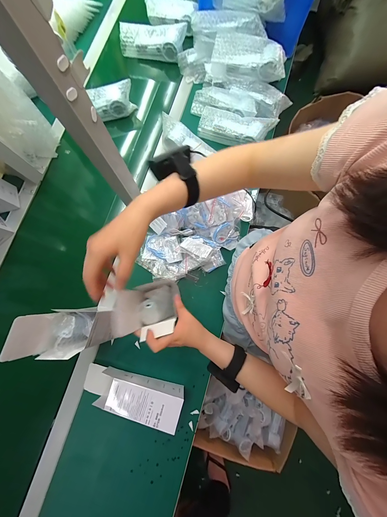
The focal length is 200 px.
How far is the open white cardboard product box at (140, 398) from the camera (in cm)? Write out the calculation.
Edges: (83, 385), (181, 411)
Actual size: about 23.7 cm
Size in the image = sqrt((181 - 83)^2 + (411 - 385)^2) = 101 px
Depth = focal length * actual size / size in the image = 200 * 23.7 / 101 = 46.9 cm
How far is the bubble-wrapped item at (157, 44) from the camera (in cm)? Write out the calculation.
Edges: (119, 37), (185, 37)
Actual size: about 21.5 cm
Size in the image = 185 - 119 = 66 px
Depth = focal length * actual size / size in the image = 200 * 21.5 / 66 = 65.2 cm
